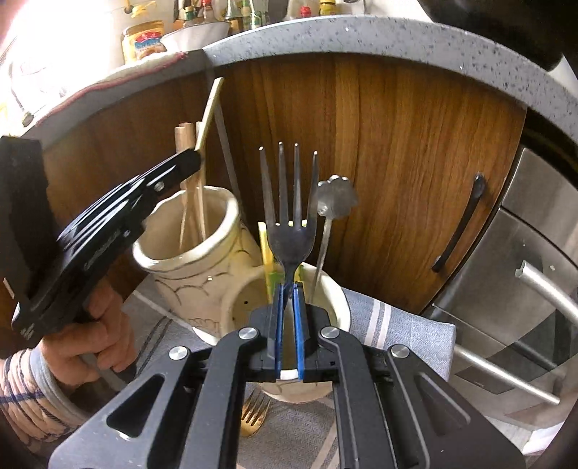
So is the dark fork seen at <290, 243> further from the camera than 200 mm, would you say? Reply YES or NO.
NO
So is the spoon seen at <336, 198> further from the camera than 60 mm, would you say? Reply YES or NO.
YES
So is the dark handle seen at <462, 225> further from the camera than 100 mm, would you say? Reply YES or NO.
YES
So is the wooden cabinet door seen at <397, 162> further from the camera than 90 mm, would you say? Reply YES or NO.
YES
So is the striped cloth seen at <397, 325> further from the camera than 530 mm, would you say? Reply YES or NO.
NO
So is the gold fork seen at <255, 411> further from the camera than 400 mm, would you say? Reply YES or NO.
NO
